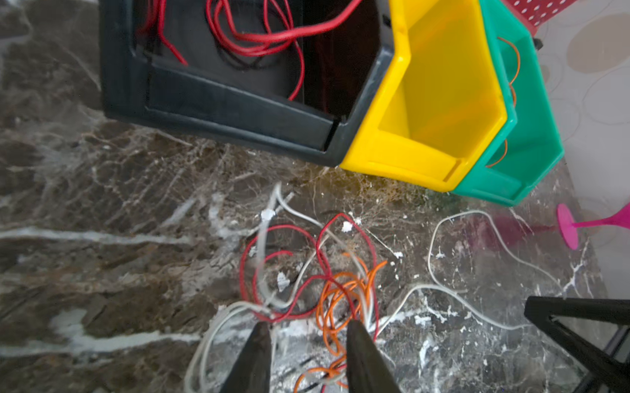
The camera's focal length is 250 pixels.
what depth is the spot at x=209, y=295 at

0.13 metres

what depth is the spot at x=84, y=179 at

0.11 metres

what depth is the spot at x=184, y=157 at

0.14 metres

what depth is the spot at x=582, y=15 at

0.56 metres

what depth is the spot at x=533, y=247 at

0.36 metres

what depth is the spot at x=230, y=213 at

0.15 metres

